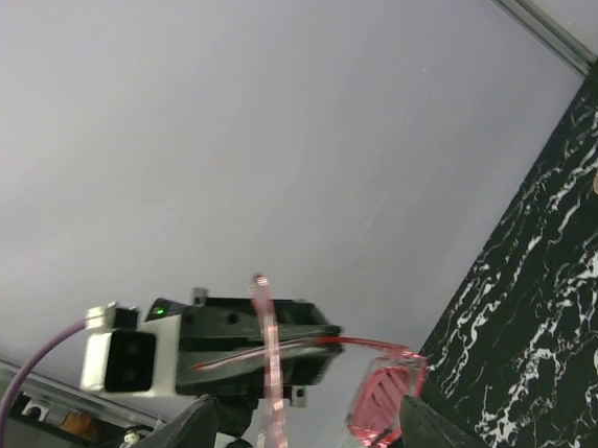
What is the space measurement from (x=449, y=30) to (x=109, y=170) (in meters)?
0.55

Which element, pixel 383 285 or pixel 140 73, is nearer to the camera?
pixel 140 73

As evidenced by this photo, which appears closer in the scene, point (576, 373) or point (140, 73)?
point (576, 373)

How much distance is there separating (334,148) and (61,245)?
0.42m

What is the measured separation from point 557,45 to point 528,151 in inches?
6.98

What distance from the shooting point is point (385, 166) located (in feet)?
2.12

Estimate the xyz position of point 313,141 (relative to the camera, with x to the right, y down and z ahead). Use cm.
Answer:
(2.2, -12.5, 62.2)

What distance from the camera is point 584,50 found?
63.3cm

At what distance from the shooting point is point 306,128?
0.62m

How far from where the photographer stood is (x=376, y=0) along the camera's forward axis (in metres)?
0.61

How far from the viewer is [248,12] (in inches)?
22.29

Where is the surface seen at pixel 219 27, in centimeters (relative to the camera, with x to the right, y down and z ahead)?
(-10.9, -26.8, 56.2)

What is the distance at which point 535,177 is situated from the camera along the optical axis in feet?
2.01

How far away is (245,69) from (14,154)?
32.9 cm

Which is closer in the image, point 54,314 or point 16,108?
point 16,108

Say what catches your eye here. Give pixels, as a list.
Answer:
- sunglasses (389, 388)

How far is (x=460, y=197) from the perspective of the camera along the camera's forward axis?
0.67 meters

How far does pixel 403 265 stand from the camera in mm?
674
